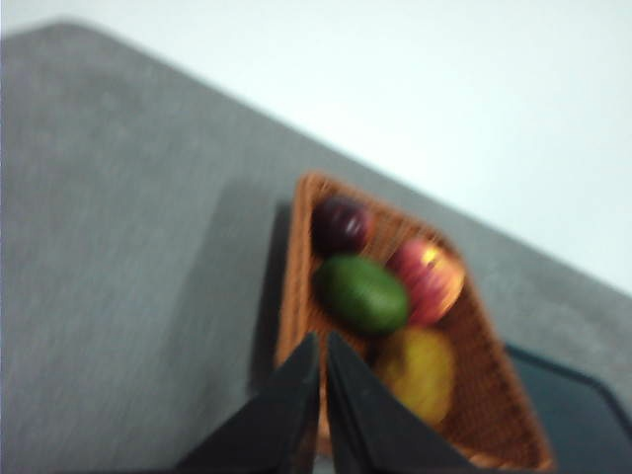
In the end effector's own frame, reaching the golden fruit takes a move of 61 millimetres right, 117 millimetres down and 143 millimetres forward.
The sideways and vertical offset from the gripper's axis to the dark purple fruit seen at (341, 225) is 15 millimetres right and 63 millimetres down.
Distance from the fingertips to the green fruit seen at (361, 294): 226 millimetres.
